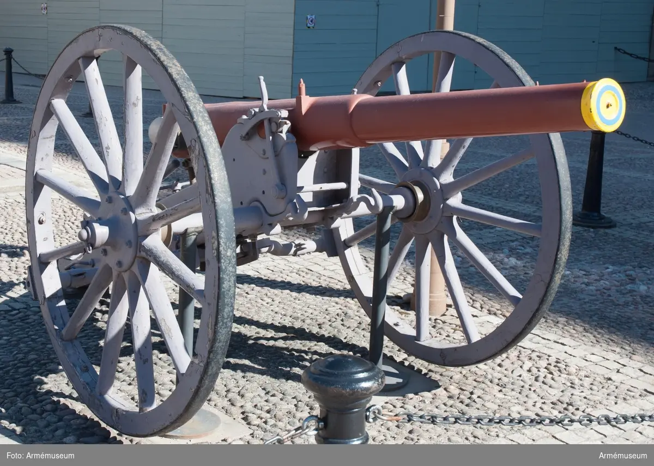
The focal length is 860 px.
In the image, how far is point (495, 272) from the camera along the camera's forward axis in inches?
156

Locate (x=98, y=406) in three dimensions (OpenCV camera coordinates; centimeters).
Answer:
(-86, 65, 322)

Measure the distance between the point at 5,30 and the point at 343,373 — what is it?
1903cm

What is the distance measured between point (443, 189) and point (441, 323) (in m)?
0.95

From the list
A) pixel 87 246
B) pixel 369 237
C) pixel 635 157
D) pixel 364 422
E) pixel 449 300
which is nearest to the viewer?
pixel 364 422

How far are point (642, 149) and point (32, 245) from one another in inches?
369

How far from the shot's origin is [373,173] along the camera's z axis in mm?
8797

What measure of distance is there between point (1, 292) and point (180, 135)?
1550 millimetres

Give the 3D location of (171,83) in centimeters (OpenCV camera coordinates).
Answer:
(-50, -48, 277)

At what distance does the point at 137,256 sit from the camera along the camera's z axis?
122 inches

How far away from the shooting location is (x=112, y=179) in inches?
130

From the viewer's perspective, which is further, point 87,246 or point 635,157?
point 635,157

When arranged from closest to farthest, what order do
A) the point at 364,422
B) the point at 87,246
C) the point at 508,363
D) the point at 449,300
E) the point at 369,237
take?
the point at 364,422 < the point at 87,246 < the point at 508,363 < the point at 449,300 < the point at 369,237

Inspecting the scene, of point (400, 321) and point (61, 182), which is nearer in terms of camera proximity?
point (61, 182)

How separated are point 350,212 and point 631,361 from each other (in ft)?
5.44

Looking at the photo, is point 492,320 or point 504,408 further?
point 492,320

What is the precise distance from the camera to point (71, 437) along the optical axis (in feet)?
10.5

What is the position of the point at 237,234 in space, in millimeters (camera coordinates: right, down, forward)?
(-374, 5, 3582)

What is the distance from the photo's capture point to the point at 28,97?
48.0ft

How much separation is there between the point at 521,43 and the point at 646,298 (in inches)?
518

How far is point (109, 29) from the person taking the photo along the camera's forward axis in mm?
3082

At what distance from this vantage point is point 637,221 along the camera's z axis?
7.24m

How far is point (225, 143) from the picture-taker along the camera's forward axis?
11.9ft
